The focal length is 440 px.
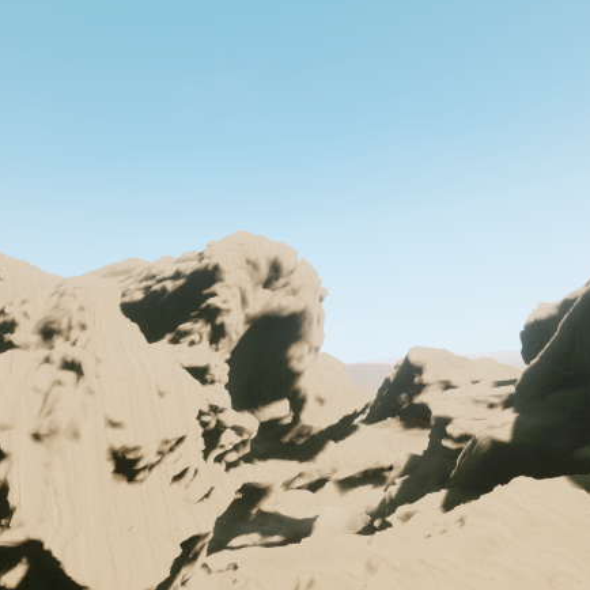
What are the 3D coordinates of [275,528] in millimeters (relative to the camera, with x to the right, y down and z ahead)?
(-2911, 35924, 65010)

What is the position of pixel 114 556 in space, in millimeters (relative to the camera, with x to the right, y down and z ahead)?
(-13856, 20360, 33522)

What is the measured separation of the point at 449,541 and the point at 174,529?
1093 inches

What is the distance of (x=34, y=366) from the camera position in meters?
47.2

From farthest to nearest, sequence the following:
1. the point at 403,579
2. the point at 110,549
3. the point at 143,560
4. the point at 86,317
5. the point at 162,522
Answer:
1. the point at 86,317
2. the point at 162,522
3. the point at 143,560
4. the point at 110,549
5. the point at 403,579

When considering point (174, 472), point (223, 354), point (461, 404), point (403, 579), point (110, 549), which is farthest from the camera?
point (223, 354)

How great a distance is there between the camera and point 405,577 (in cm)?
2470

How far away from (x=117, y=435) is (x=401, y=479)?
133 ft

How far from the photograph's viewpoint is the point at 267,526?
6596 cm

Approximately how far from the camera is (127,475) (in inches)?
1644

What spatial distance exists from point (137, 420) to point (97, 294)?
19374mm

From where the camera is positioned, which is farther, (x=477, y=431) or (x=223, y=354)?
(x=223, y=354)

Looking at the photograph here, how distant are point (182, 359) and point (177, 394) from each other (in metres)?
7.29

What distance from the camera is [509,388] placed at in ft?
192

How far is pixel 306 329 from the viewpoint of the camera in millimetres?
77342

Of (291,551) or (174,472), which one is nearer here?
(291,551)

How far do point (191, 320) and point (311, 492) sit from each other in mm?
36167

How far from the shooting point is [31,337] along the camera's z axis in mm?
50747

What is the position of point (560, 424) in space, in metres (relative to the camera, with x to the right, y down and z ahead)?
(26.22, 12.87, 40.49)

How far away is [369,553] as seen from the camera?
31.0 m

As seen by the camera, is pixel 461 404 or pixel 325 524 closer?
pixel 461 404

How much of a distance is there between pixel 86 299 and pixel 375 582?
44674 mm

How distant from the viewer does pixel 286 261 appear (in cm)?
7459
